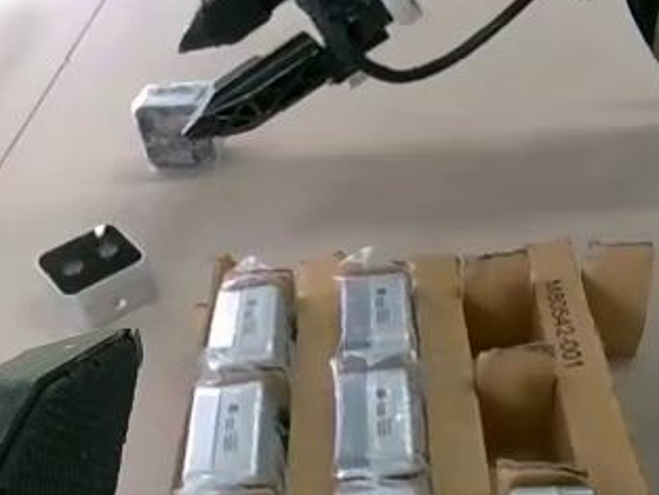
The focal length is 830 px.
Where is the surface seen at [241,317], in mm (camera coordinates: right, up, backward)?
(-30, -24, -288)

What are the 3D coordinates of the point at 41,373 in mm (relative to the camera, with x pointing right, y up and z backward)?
(-27, -12, -78)

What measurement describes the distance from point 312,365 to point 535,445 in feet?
0.259

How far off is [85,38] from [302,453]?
44.2 centimetres

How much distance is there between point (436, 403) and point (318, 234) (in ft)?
0.489

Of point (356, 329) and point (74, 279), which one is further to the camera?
point (74, 279)

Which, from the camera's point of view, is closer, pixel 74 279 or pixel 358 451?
pixel 358 451

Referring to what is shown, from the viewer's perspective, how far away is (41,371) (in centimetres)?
7.9

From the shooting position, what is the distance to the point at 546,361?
0.863 feet

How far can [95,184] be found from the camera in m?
0.452

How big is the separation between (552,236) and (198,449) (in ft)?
0.652

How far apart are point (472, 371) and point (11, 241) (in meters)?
0.258

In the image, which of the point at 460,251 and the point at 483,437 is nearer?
the point at 483,437

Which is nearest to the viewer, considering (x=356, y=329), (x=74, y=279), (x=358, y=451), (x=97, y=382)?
(x=97, y=382)

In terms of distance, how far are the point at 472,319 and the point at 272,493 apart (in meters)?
0.108

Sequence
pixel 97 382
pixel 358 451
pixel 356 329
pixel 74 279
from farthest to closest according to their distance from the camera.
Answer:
pixel 74 279, pixel 356 329, pixel 358 451, pixel 97 382

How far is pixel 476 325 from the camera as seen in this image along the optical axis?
0.304m

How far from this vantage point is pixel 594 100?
45.9 cm

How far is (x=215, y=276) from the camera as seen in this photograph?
1.031 ft

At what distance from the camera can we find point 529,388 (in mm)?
266

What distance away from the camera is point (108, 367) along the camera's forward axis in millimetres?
89

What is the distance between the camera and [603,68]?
0.484 m

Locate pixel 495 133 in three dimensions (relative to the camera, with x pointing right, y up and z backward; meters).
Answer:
(0.088, 0.060, -0.444)
